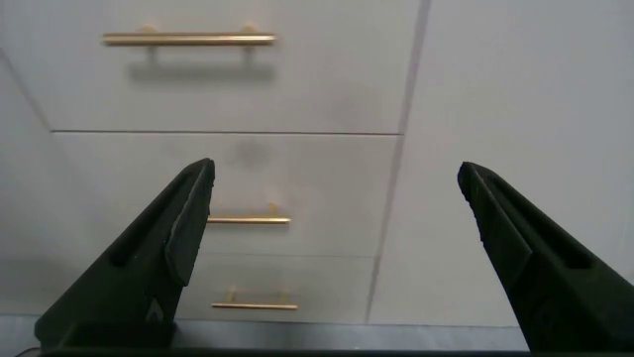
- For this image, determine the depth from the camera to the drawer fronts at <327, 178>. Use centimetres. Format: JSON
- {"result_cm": 39.9}
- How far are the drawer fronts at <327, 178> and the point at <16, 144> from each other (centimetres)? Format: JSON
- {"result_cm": 36.2}
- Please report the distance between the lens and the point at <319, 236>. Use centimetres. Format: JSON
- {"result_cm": 48.2}
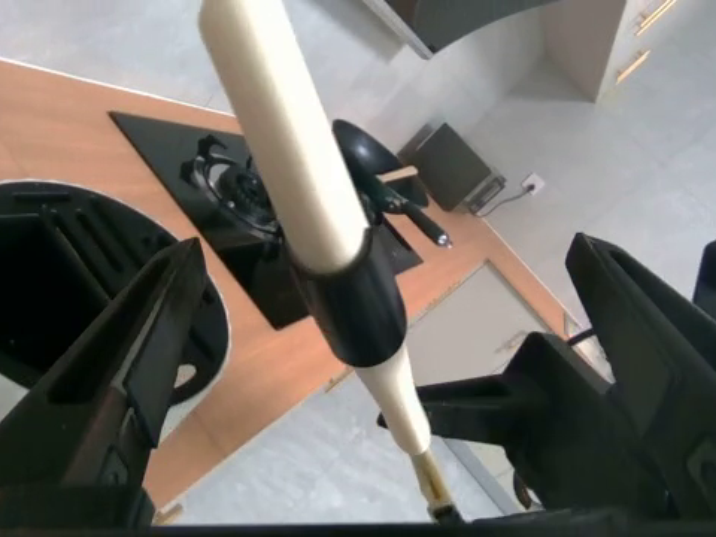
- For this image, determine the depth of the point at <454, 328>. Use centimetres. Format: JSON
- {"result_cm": 169.0}
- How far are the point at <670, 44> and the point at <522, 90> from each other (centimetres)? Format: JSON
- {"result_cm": 54.8}
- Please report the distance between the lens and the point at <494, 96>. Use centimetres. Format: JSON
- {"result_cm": 202.2}
